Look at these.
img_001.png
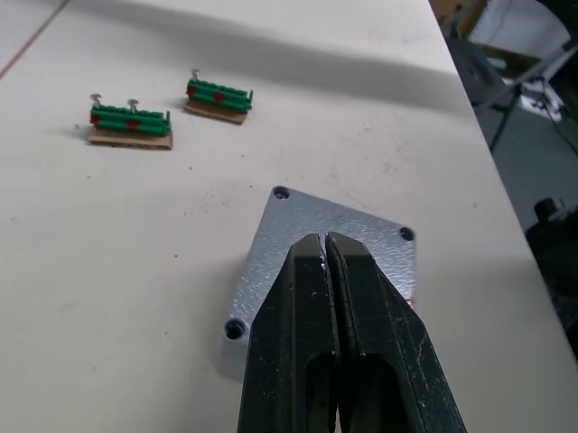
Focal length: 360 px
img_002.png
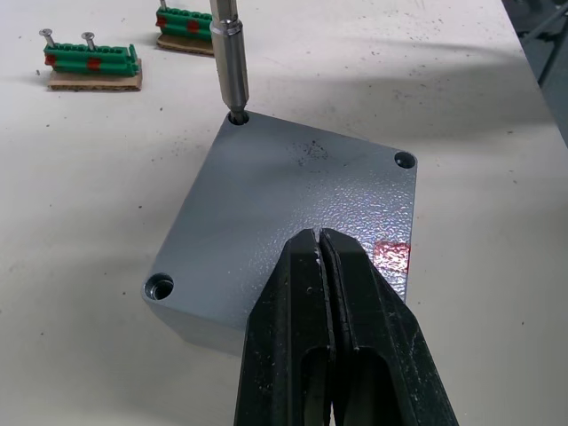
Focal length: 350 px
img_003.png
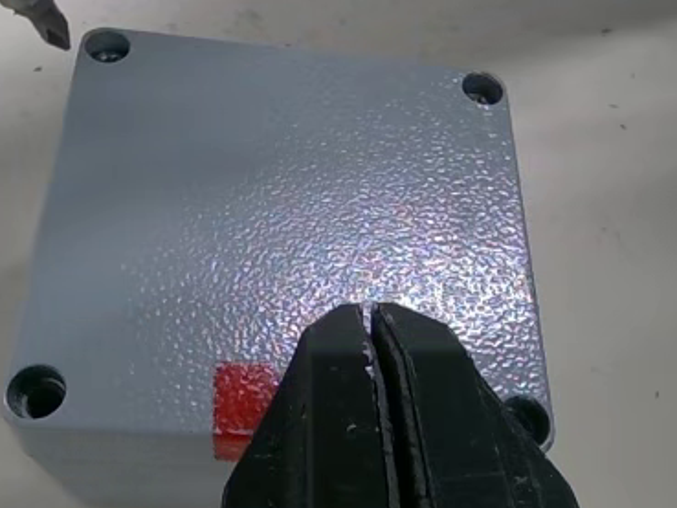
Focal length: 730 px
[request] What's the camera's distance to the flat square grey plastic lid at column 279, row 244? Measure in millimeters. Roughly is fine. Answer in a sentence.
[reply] The depth is 110 mm.
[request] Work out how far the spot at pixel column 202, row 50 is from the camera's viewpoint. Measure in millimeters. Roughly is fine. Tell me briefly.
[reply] Around 127 mm.
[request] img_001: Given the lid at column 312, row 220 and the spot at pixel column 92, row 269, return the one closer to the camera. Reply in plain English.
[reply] The lid at column 312, row 220, by the look of it.
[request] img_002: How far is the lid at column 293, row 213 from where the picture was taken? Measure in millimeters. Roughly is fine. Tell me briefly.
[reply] Around 111 mm.
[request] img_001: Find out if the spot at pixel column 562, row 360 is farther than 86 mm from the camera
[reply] Yes.
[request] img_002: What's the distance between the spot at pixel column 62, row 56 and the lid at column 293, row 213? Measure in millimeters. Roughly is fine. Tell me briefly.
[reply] Straight line: 177 mm.
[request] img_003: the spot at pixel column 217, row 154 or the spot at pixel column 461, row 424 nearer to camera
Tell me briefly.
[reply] The spot at pixel column 461, row 424, it seems.
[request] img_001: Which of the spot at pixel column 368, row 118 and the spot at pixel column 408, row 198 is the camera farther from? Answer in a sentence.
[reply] The spot at pixel column 368, row 118 is the more distant one.
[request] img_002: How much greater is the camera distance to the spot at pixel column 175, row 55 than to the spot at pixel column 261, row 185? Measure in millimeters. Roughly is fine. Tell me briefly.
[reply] About 112 mm.
